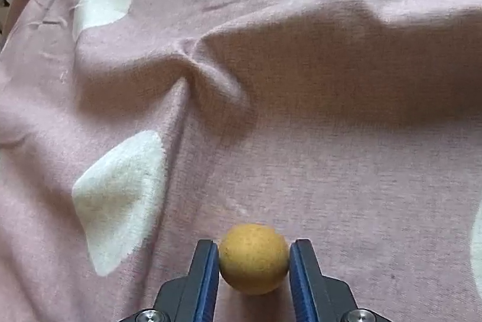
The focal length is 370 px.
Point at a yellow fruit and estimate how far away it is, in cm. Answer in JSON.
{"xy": [254, 251], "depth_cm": 12.1}
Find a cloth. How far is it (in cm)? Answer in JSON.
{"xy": [404, 11], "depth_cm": 12.9}
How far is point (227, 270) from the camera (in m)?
0.123
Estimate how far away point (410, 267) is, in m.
0.121
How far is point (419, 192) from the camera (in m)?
0.131
